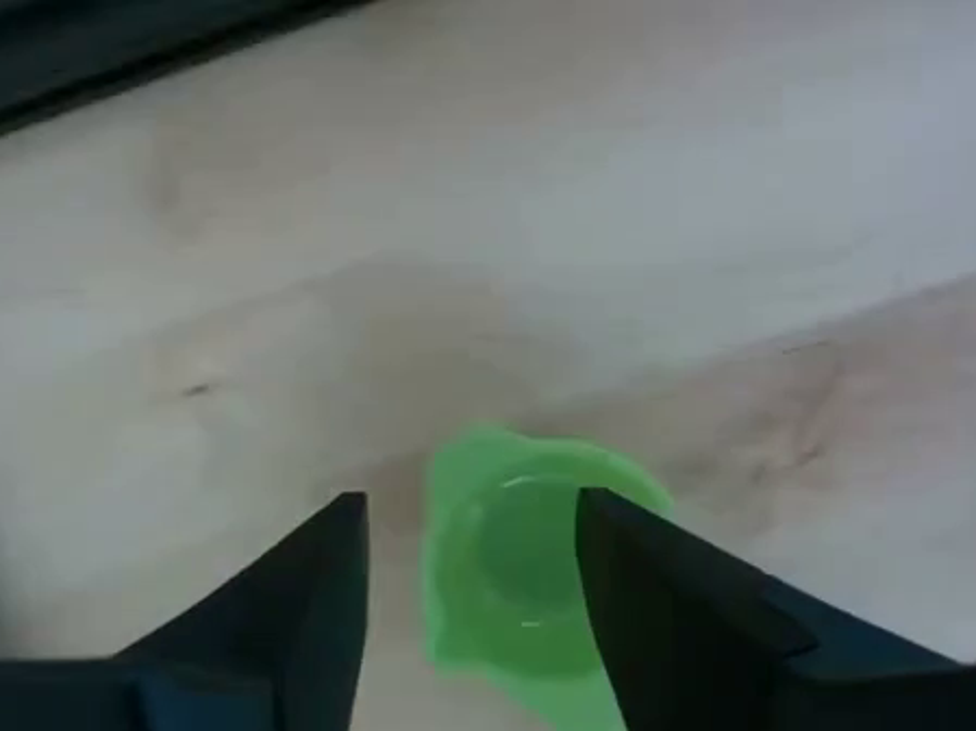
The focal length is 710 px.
Question: In the wrist view, how should the gripper be shifted to sit in line with the small green plastic cup?
1: right 1 centimeter; down 3 centimeters
2: right 1 centimeter; up 3 centimeters
Answer: 1

